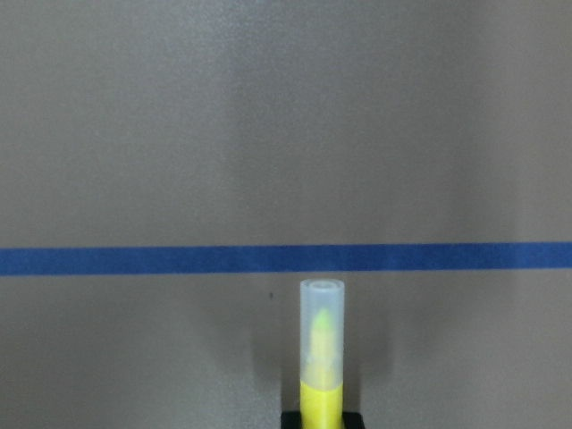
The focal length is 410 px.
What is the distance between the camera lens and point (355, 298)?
0.506 feet

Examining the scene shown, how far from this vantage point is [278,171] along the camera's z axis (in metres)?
0.148

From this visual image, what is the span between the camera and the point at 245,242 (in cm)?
15.0

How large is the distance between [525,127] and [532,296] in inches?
2.51

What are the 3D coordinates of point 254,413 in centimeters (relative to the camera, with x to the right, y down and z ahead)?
(-1.2, 7.7, 15.8)

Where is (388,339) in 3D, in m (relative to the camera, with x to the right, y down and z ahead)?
(0.039, 0.048, 0.157)

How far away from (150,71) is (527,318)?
0.546 ft

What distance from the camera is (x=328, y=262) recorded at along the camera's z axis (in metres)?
0.152

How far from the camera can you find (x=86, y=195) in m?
0.146

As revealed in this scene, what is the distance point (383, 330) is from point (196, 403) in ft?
0.251

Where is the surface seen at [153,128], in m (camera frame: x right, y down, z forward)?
(-0.047, -0.030, 0.145)

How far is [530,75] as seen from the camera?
148mm

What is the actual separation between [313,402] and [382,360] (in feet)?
0.104

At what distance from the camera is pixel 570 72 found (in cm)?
14.8

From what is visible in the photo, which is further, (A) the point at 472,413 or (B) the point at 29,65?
(A) the point at 472,413

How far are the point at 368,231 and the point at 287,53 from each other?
0.229 feet

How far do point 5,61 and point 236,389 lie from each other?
0.468 feet

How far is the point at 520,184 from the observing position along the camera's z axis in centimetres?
15.2

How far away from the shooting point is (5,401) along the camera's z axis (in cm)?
15.4
